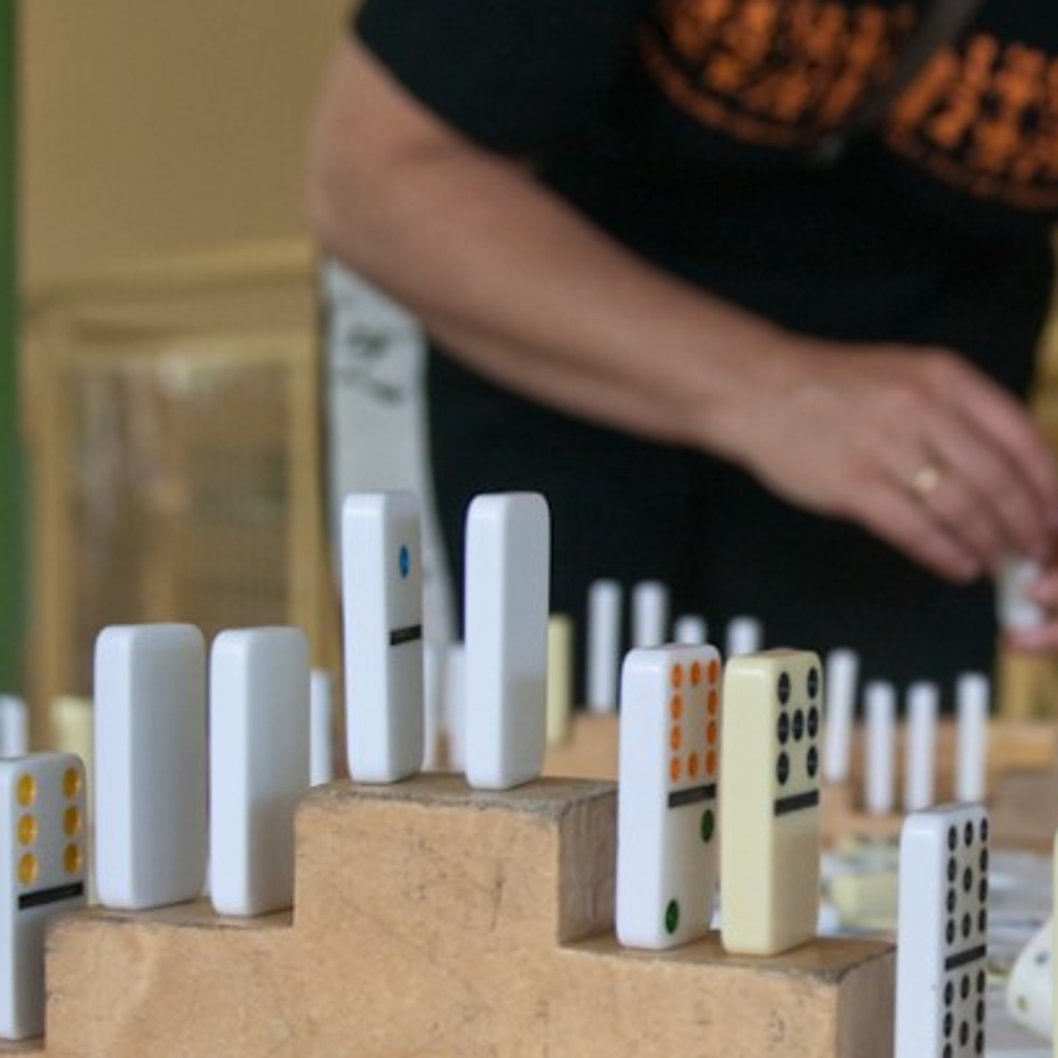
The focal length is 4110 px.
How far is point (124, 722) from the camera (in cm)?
69.6
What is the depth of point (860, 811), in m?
1.161
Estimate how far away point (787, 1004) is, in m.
0.666
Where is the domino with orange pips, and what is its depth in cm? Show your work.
Pixel: (667, 795)
Opposite edges: (659, 946), (675, 646)
Size in the image = sqrt((675 - 659)^2 + (946 - 646)^2) = 300 px
Actual size ≈ 4.9 cm
Distance from the camera = focal length * actual size / size in the image = 4110 * 4.9 / 300 = 67.1 cm
